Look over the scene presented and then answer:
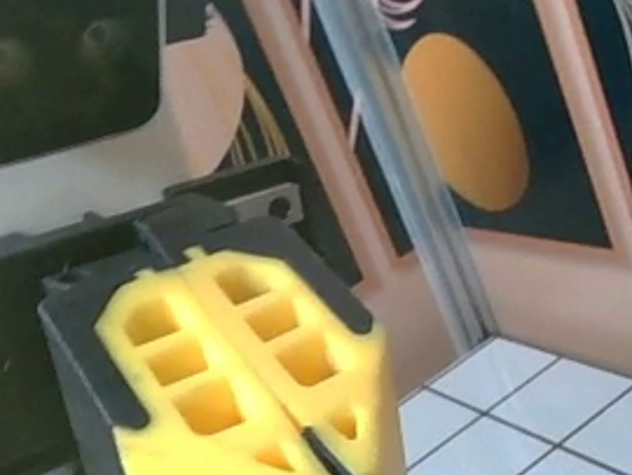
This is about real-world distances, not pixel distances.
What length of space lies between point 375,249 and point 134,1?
805mm

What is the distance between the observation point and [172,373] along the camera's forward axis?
15.4cm

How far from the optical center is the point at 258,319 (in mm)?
164

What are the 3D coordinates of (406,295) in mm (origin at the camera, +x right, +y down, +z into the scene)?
(96, 63, 986)

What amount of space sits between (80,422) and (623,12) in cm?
57.8

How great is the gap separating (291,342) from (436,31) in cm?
71.9

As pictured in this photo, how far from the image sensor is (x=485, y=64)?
0.801 m

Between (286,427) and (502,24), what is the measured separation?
0.666m

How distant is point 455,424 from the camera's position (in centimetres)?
84.3

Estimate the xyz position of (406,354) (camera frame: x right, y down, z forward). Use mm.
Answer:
(97, 127, 993)

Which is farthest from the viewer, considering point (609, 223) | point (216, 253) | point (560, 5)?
point (609, 223)

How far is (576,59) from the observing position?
2.311 feet

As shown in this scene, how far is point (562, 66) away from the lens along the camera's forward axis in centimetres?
72.2

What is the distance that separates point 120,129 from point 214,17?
71.1 cm

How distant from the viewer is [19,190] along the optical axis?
0.180 meters

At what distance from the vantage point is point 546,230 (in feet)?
2.764

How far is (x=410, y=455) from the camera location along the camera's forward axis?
82.8 cm

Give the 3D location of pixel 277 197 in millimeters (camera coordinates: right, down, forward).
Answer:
(-9, -9, 218)

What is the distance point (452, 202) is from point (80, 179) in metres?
0.794

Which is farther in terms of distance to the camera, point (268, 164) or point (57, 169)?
point (268, 164)

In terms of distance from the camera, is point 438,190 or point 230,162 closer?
point 230,162

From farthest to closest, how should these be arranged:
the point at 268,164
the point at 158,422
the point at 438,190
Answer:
the point at 438,190 → the point at 268,164 → the point at 158,422

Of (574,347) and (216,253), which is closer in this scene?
(216,253)
